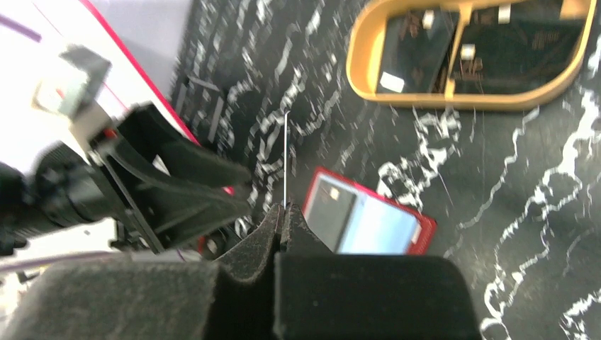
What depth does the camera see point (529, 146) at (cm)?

25 cm

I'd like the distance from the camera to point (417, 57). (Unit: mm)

299 mm

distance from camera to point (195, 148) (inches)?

12 in

